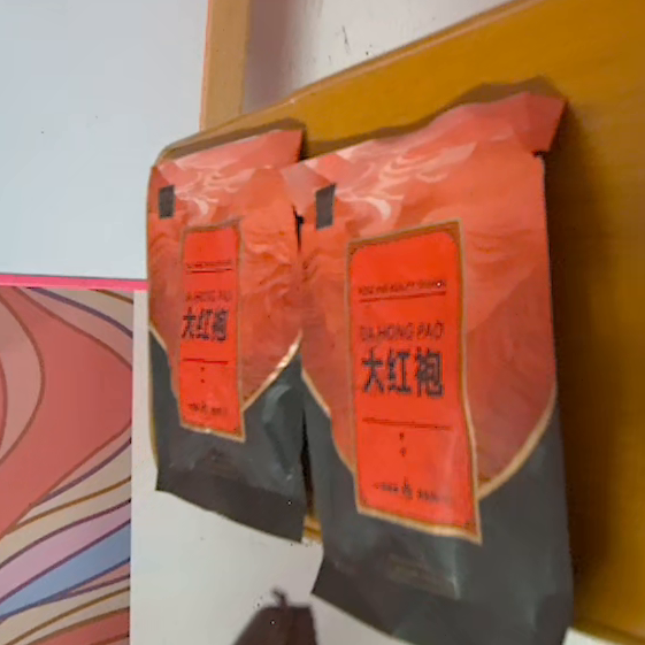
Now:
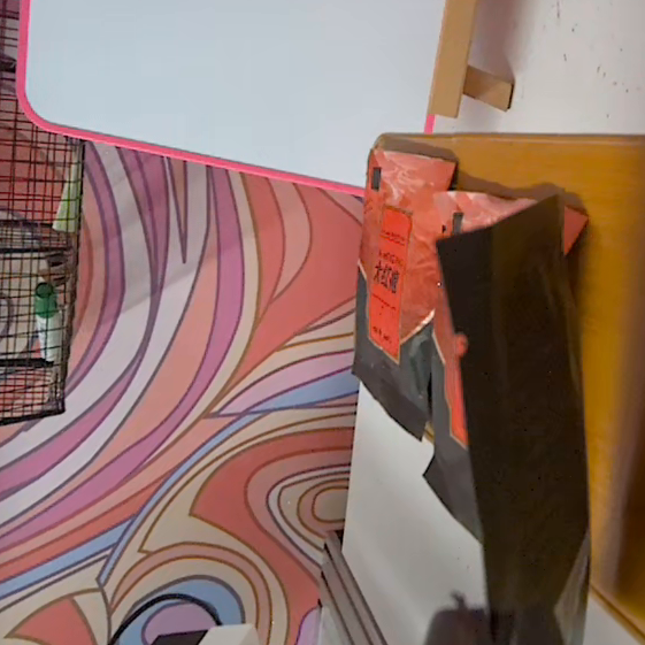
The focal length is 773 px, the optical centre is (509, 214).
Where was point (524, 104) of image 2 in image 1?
hidden
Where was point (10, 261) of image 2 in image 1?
out of view
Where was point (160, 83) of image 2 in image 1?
out of view
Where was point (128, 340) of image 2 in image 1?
out of view
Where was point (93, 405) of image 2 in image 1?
out of view
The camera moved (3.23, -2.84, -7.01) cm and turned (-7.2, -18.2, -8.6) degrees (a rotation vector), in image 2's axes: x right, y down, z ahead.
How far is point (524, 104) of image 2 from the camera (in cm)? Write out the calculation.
In image 1: hidden, so can't triangulate
Estimated depth ≈ 52.0 cm
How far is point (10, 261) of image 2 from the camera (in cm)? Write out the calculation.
In image 1: out of view, so can't triangulate
Estimated depth ≈ 64.9 cm
